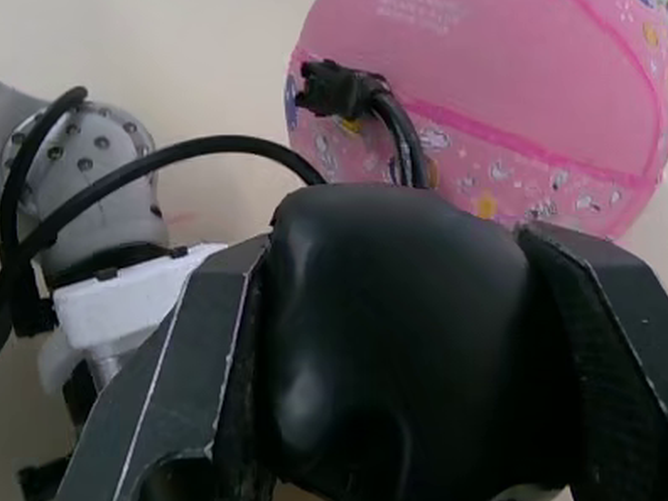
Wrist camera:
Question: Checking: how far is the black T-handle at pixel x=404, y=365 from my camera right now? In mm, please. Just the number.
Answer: 70

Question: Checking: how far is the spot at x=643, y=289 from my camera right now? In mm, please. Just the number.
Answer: 69

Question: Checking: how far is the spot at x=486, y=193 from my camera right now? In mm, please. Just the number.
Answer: 245

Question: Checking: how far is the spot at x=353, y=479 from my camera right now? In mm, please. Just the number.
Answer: 69

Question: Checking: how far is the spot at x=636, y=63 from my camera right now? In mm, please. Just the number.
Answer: 244

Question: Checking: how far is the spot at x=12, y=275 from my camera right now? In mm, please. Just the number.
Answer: 224

